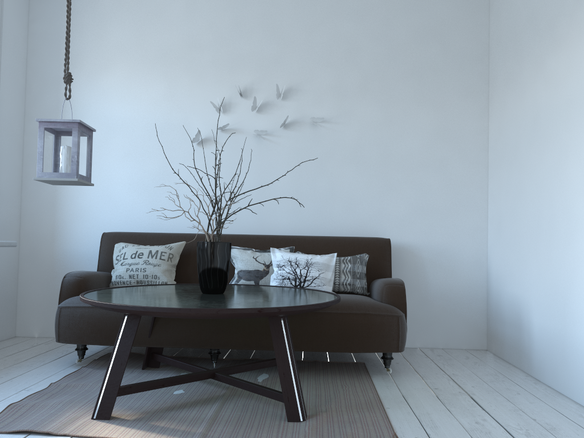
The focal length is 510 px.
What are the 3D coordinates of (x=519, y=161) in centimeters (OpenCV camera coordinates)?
(149, -44, 331)

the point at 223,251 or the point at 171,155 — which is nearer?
the point at 223,251

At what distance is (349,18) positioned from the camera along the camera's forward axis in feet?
13.0

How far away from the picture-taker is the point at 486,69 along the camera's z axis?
3916mm

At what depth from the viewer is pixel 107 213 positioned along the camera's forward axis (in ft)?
13.1

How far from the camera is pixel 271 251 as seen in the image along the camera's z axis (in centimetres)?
344

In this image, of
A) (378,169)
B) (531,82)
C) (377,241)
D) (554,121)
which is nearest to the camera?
(554,121)

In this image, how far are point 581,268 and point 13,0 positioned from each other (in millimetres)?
4271

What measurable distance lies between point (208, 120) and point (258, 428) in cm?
258

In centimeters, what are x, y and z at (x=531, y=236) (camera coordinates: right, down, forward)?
(147, 5, 311)

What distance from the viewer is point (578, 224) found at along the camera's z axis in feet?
8.42

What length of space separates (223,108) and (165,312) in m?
2.36

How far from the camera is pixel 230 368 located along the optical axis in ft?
8.74

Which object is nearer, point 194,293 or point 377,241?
point 194,293

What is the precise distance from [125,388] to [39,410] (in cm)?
38

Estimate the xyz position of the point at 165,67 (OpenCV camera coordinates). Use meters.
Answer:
(-1.00, -1.28, 4.01)

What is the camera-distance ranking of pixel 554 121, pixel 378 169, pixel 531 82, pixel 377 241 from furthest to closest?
1. pixel 378 169
2. pixel 377 241
3. pixel 531 82
4. pixel 554 121

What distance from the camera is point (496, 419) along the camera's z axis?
2257mm

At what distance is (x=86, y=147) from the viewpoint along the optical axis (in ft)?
9.05

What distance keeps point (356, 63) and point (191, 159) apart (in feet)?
4.91

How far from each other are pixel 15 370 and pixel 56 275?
3.82ft

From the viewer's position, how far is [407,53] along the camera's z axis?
394 cm

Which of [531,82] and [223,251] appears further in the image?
[531,82]
